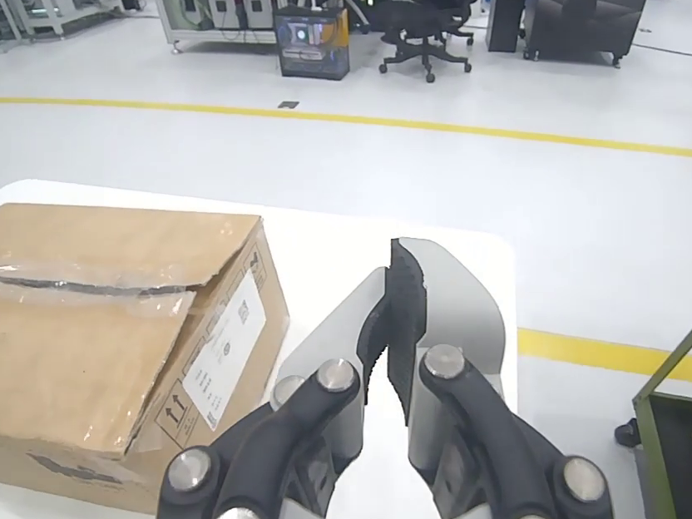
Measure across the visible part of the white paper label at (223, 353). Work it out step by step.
Physical size ≈ 12.7 cm
Endpoints: (198, 409), (255, 284)
Apparent size = √((255 − 198)² + (409 − 284)²) = 137 px
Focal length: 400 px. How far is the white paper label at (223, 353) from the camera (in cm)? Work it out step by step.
Distance = focal length × physical size / apparent size = 400 × 12.7 / 137 = 37.1 cm
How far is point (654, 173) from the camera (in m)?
1.977
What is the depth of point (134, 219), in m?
0.410
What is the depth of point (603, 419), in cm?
105.6
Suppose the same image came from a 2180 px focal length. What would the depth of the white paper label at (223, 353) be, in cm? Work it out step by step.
Distance = focal length × physical size / apparent size = 2180 × 12.7 / 137 = 202.1 cm
